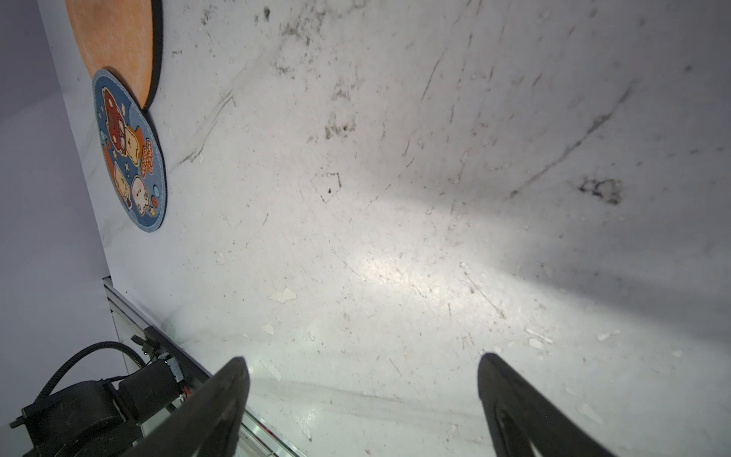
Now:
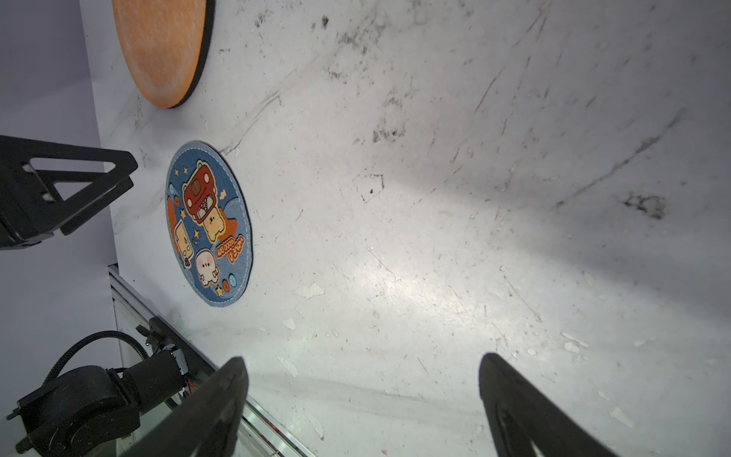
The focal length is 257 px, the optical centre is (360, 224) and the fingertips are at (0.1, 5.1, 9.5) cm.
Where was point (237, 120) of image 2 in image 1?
[197, 125]
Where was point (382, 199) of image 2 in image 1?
[340, 199]
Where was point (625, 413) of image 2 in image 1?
[593, 409]
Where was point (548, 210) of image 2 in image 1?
[502, 201]
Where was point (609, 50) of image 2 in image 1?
[552, 20]
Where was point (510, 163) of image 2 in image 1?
[461, 152]
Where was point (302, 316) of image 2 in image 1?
[279, 321]
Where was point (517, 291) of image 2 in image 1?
[478, 288]
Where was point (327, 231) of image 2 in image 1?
[292, 234]
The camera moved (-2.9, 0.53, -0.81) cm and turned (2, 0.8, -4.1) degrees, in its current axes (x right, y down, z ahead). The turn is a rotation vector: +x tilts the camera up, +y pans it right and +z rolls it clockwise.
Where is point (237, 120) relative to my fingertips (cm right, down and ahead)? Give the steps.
In image 1: (197, 125)
Lens distortion: small
With the camera's turn undone = (197, 125) rotated by (-2, -0.8, 4.1) degrees = (201, 123)
Disparity in x = 201 - 237 = -36 px
Pixels from centre = 201 - 360 = -159 px
Depth = (focal length * move right - pixels from centre * move ahead) / disparity = (257 * (-2.9) - (-159) * (-0.81)) / (-36) = (-745.3 - 128.79) / (-36) = -874.09 / (-36) = 24.3 cm
Right of the camera: about -11.7 cm
Down from the camera: about -9.2 cm
Offset = (right, down, depth) - fingertips = (-11.7, -9.2, 24.3) - (0.1, 5.1, 9.5) = (-11.8, -14.3, 14.8) cm
If I closed now, would that point be between the fingertips? no
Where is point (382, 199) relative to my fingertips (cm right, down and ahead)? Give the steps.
In image 1: (340, 199)
Lens distortion: small
With the camera's turn undone = (340, 199) rotated by (-2, -0.8, 4.1) degrees = (338, 207)
Disparity in x = 338 - 382 = -44 px
Pixels from centre = 338 - 360 = -22 px
Depth = (focal length * move right - pixels from centre * move ahead) / disparity = (257 * (-2.9) - (-22) * (-0.81)) / (-44) = (-745.3 - 17.82) / (-44) = -763.12 / (-44) = 17.3 cm
Right of the camera = (x - centre x) * depth / focal length = (382 - 360) * 17.3 / 257 = 1.5 cm
Down from the camera = (y - centre y) * depth / focal length = (199 - 224) * 17.3 / 257 = -1.7 cm
Offset = (right, down, depth) - fingertips = (1.5, -1.7, 17.3) - (0.1, 5.1, 9.5) = (1.4, -6.8, 7.8) cm
If I closed now, would that point be between the fingertips? no
